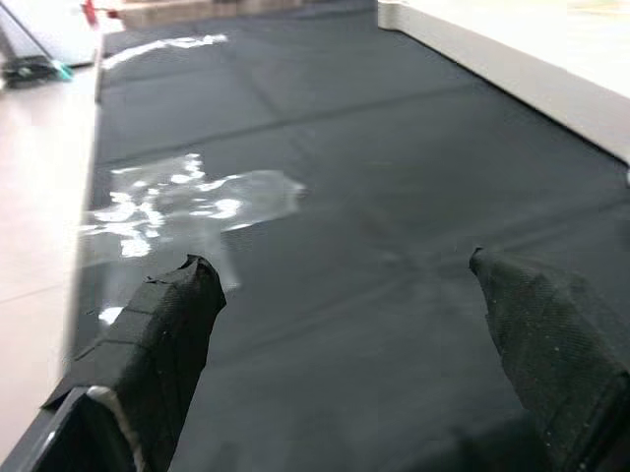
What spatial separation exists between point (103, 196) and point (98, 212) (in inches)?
0.86

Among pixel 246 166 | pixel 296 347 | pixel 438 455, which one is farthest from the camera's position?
pixel 246 166

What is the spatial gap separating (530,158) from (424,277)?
0.15 m

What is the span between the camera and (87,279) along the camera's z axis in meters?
0.21

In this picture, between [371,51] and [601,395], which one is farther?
[371,51]

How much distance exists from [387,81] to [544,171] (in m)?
0.21

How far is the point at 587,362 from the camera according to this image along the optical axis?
0.07 meters

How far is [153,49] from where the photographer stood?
23.38 inches

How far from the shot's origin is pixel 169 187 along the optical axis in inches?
10.87

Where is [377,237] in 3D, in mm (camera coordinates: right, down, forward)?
(33, -1, 222)

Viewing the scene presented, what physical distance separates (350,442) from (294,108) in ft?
1.01

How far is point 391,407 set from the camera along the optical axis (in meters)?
0.15

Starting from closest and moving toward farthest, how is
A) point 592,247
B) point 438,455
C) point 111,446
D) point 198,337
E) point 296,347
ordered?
point 111,446 < point 198,337 < point 438,455 < point 296,347 < point 592,247

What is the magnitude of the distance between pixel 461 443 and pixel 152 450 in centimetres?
10.6

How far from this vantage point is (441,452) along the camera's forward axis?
133 millimetres

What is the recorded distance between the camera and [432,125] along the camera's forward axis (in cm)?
33.2

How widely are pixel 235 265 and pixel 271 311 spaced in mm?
38

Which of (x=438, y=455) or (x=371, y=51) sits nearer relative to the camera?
(x=438, y=455)

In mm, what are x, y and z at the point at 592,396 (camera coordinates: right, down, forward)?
(43, 24, 63)

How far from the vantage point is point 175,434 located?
0.08 m

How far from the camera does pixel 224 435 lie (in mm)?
140

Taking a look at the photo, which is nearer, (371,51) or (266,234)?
(266,234)

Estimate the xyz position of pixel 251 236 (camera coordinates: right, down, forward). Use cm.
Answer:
(-3.7, -0.1, 23.0)
